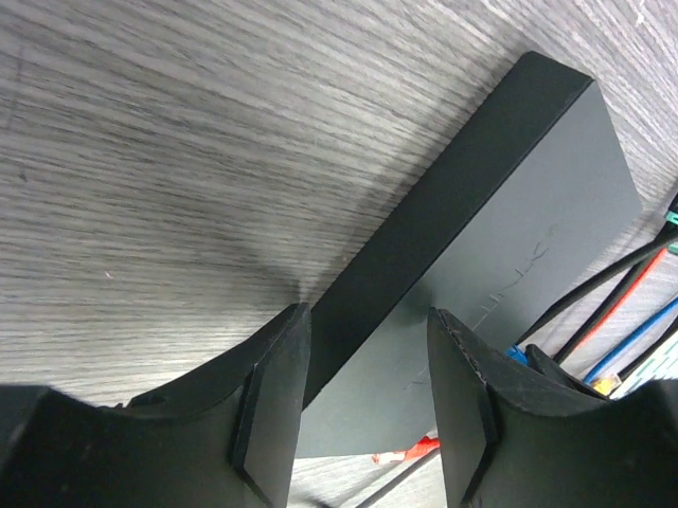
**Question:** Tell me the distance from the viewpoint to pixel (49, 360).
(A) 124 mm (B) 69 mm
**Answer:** A

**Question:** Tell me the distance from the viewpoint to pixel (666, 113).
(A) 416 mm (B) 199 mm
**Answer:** B

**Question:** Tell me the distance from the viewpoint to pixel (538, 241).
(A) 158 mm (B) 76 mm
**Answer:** A

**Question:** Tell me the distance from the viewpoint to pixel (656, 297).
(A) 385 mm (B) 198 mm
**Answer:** A

